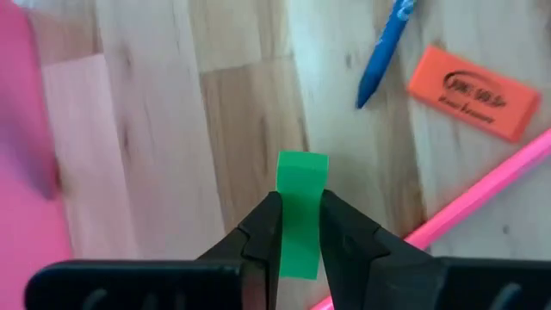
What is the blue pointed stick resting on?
It is lying on a light wood-patterned surface.
Let me know whether the orange-red eraser at (473, 82) exceeds 5 centimeters in width.
No.
What is the length of the orange-red eraser at (473, 82) at its widest or tallest, whichever is longer?
4.8 centimeters.
what's the real distance the green eraser at (300, 194) to the blue pen at (385, 47)
6.8 centimeters.
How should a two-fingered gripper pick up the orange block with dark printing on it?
Grip it gently across its two long sides near the middle so it stays level.
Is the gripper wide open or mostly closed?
It is mostly closed, with only a narrow gap between its black fingertips.
